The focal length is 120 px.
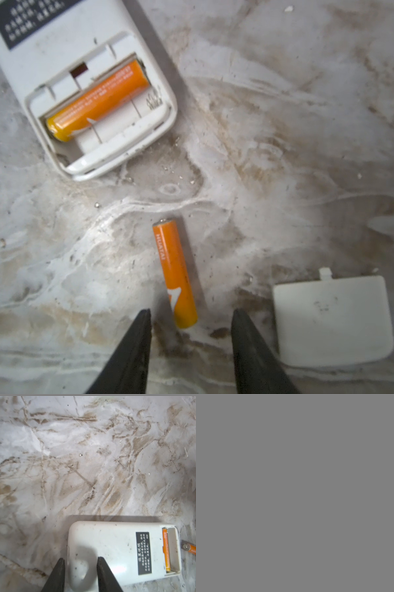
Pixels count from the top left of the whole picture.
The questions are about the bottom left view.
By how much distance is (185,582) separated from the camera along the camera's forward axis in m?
0.169

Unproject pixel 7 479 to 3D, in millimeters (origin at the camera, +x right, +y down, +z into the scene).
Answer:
(-79, -12, 90)

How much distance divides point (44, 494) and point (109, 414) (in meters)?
0.135

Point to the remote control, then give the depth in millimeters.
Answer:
(114, 551), 106 millimeters

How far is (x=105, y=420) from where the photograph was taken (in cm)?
16.0

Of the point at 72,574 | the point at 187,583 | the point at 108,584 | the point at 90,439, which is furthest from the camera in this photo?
the point at 187,583

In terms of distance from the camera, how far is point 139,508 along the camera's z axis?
157 mm

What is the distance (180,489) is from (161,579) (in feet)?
0.421

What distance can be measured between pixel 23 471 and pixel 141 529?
12.8 centimetres

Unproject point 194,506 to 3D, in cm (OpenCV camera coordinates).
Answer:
(15.2, 2.0, 21.3)

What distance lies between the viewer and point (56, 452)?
0.385 ft

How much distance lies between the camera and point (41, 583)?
8.8 cm

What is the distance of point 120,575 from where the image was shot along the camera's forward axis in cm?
10.5

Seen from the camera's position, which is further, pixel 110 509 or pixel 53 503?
pixel 110 509

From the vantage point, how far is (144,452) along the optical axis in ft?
0.601

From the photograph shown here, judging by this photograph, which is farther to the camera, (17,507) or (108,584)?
(17,507)

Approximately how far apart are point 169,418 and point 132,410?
0.281 ft

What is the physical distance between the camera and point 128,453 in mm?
167
